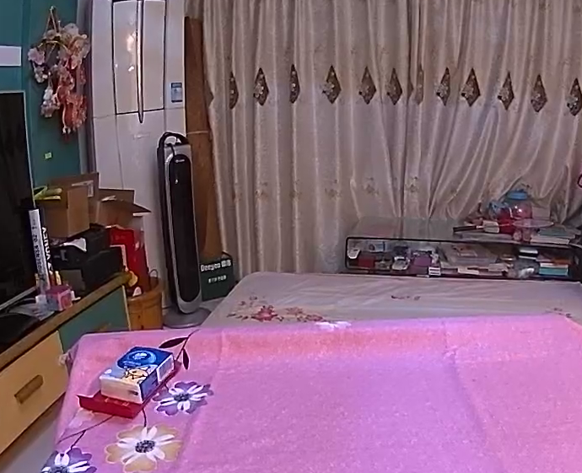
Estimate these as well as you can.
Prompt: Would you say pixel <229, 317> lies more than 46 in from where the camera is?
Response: yes

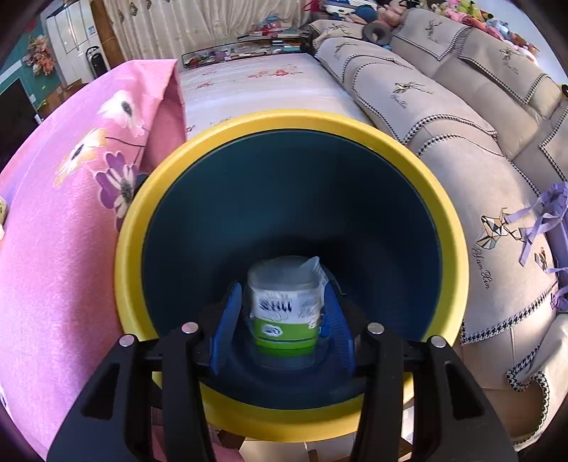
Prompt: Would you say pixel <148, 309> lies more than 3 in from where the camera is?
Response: yes

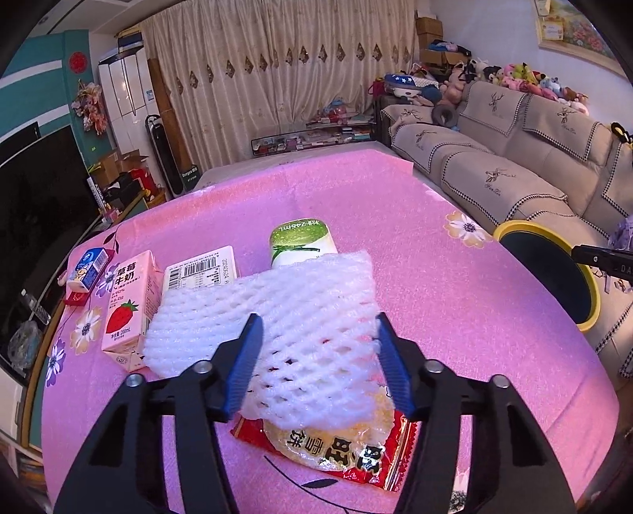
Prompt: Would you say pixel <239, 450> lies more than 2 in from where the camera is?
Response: yes

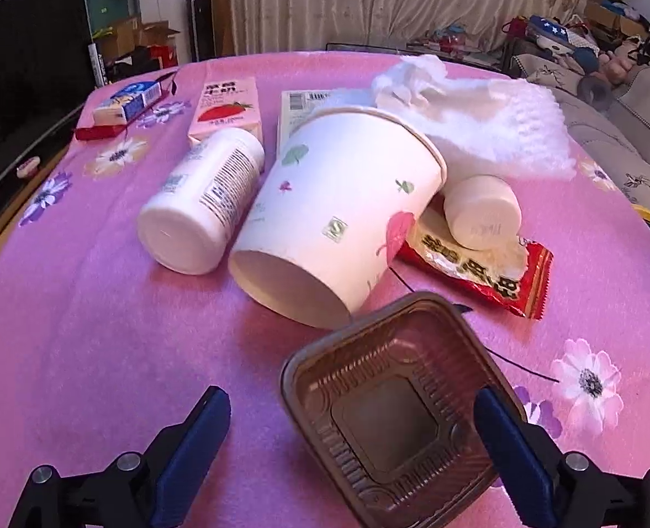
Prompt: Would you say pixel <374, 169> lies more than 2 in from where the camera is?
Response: yes

